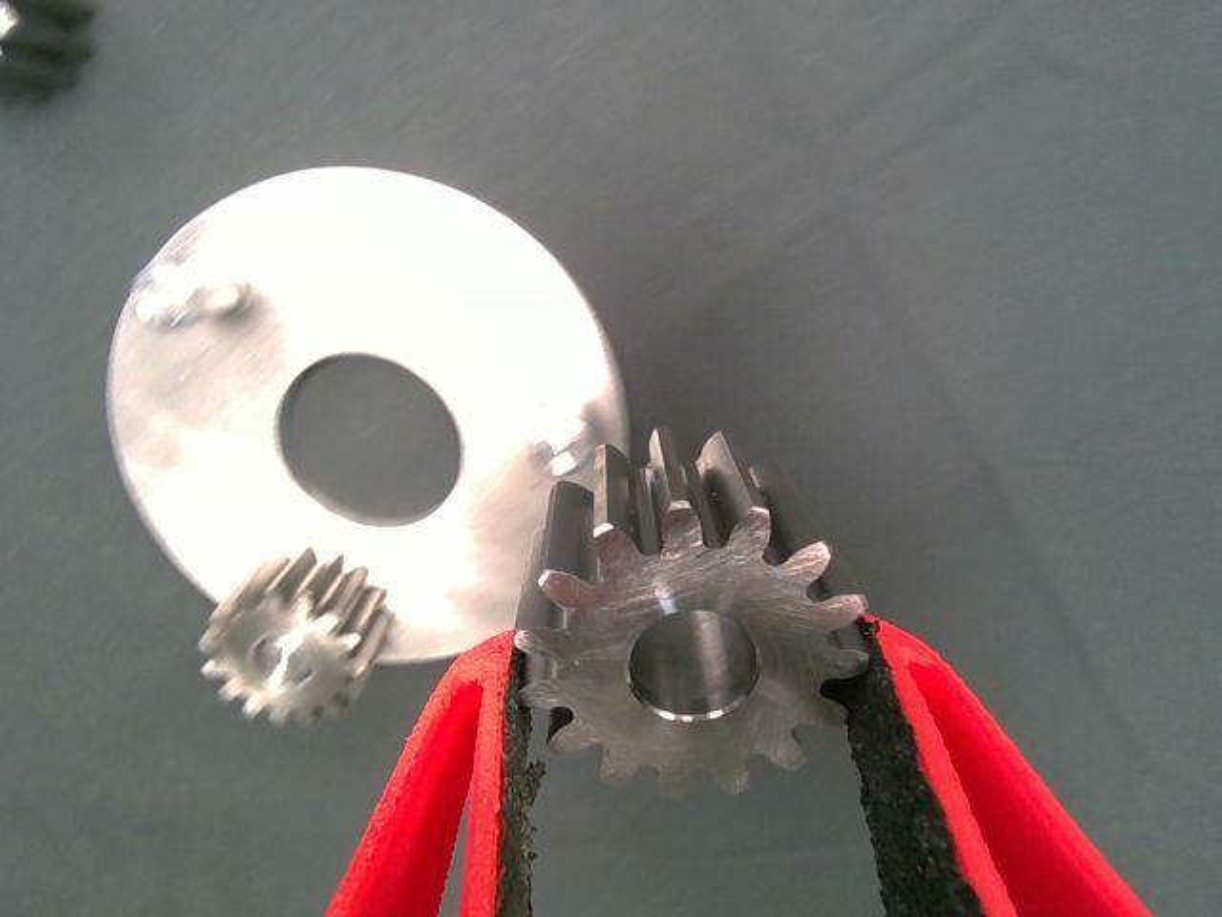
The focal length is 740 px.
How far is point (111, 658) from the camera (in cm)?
22.8
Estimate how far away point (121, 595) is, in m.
0.220
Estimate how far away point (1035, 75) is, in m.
0.175
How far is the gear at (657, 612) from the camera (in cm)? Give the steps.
Actual size ≈ 4.5 cm
Edge pixels: (552, 499), (799, 765)
Size in the image = √((799 - 552)² + (765 - 499)²) = 363 px
Distance = focal length · actual size / size in the image = 740 · 4.5 / 363 = 9.2 cm
